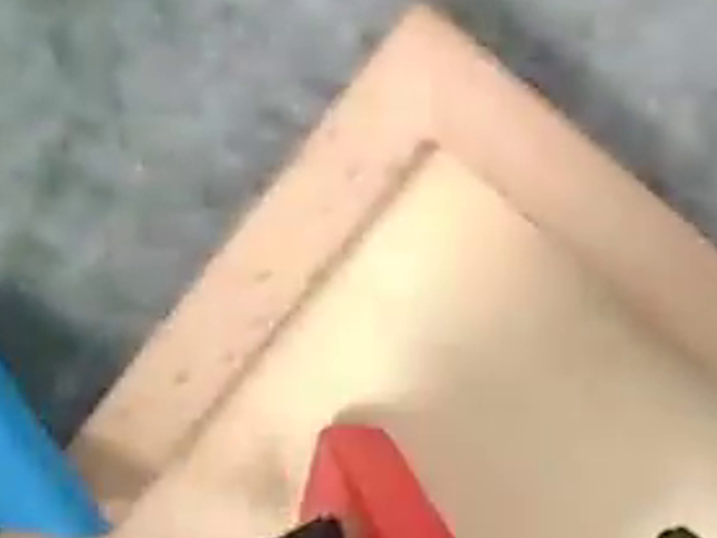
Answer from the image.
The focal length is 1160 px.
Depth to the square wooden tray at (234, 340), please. 0.127 m.
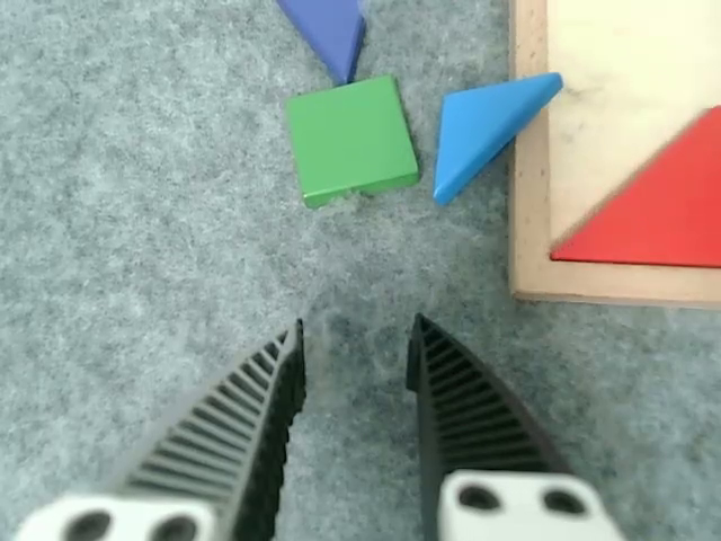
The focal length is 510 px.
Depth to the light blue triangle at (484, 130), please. 0.147 m.
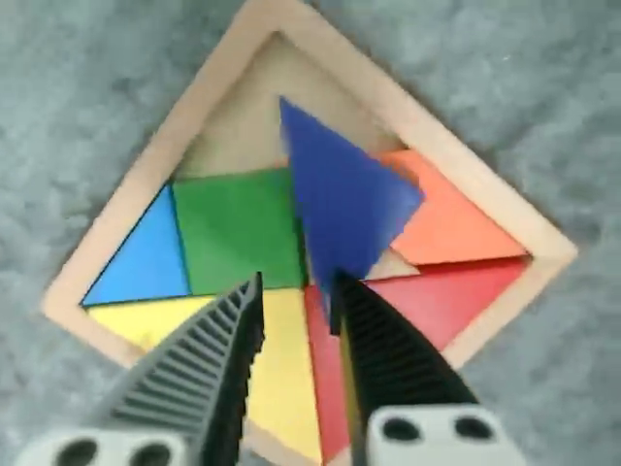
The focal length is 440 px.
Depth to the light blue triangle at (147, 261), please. 0.134 m.
